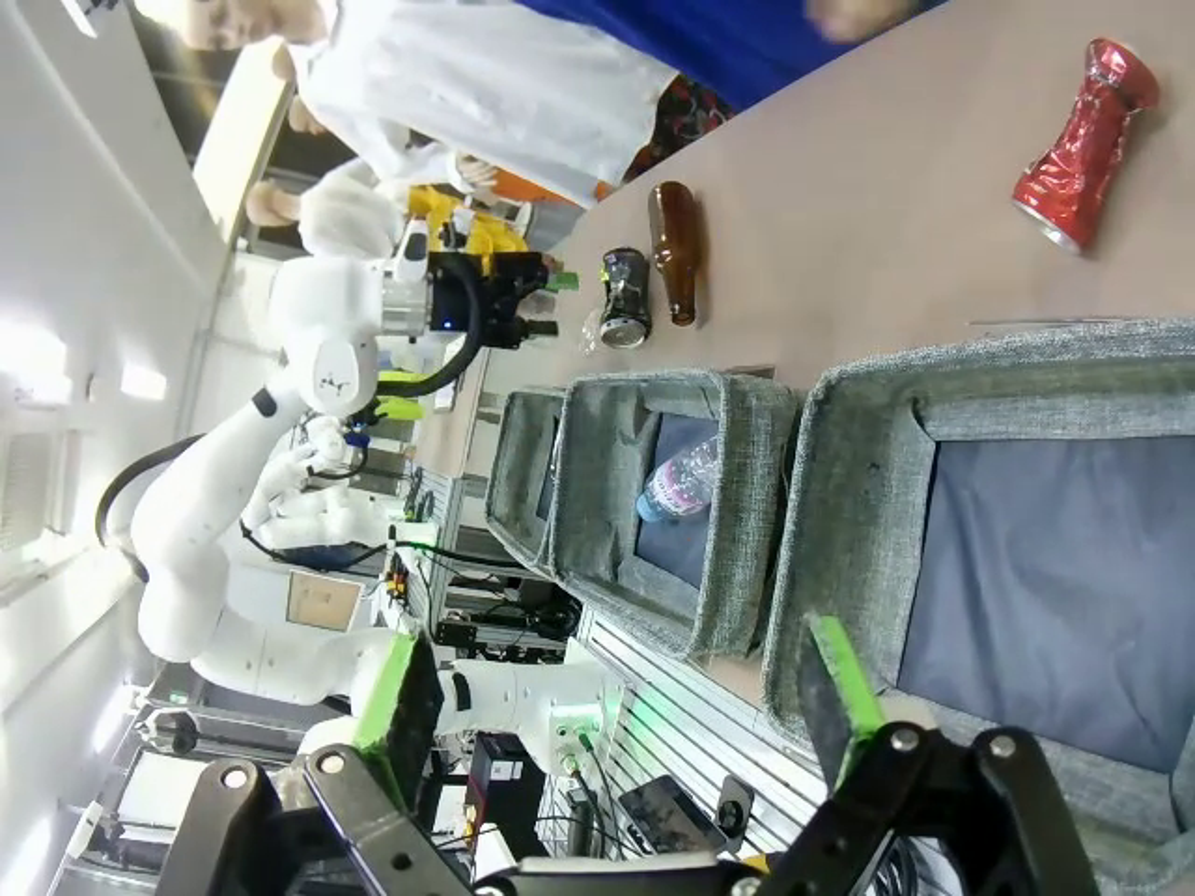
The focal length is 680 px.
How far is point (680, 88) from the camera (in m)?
1.160
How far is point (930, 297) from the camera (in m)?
0.424
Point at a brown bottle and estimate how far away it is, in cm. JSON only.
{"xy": [669, 206], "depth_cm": 74.0}
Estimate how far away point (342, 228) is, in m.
2.320
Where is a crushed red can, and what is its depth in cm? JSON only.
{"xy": [1059, 191], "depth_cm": 28.4}
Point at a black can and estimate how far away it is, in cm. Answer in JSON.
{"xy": [624, 266], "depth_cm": 84.0}
